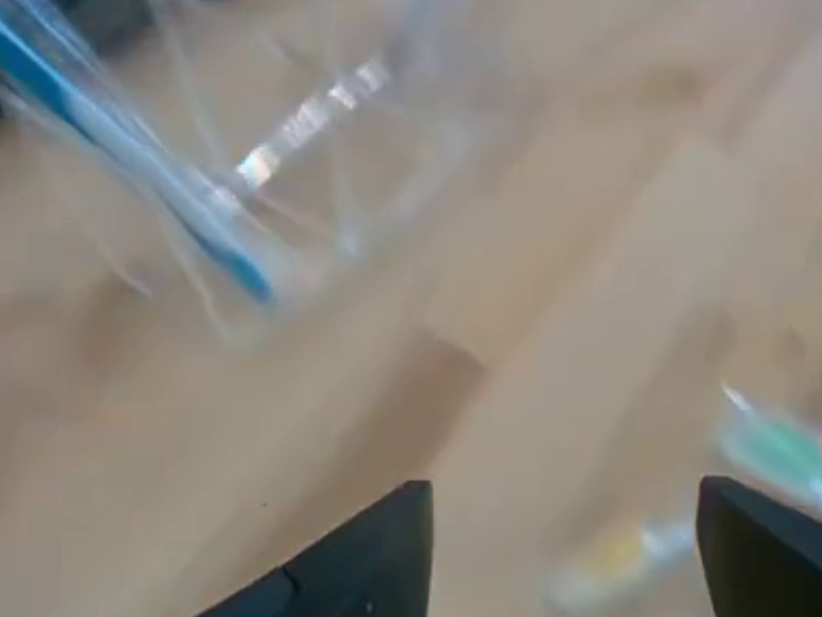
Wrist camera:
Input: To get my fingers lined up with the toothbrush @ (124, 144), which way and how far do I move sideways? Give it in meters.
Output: Looks like 0.116 m left.
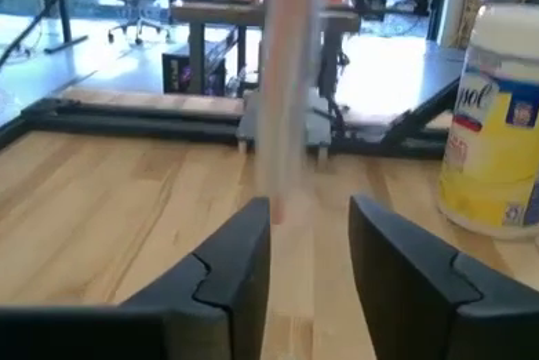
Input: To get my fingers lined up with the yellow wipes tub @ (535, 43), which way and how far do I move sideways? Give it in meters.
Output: Looks like 0.204 m right.
